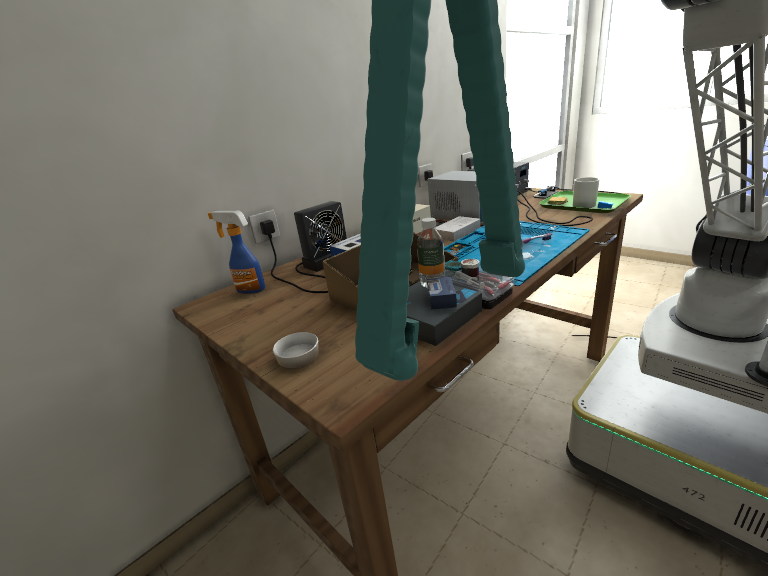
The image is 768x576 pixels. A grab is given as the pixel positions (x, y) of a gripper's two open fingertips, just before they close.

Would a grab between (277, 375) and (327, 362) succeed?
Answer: No

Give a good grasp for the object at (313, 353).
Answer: [[275, 368], [323, 353]]

